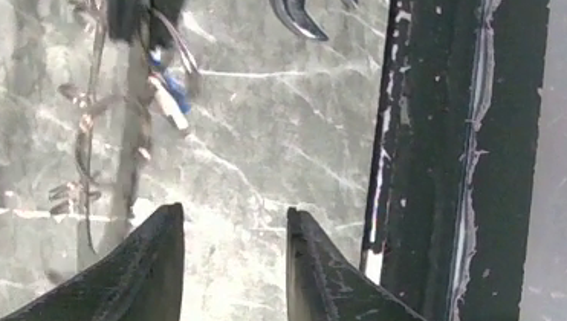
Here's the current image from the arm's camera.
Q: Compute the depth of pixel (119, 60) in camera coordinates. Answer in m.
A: Approximately 0.323 m.
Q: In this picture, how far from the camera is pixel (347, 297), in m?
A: Approximately 0.094 m.
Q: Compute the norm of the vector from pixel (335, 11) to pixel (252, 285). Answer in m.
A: Approximately 0.159 m.
